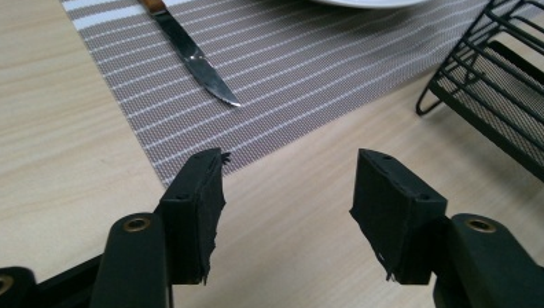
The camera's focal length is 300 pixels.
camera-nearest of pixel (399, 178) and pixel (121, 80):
Pixel (399, 178).
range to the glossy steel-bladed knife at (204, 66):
204 mm.
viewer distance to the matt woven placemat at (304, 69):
218 mm.
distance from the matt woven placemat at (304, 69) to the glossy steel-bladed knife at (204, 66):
71 mm.
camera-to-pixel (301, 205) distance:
164 mm.
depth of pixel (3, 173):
150 mm.
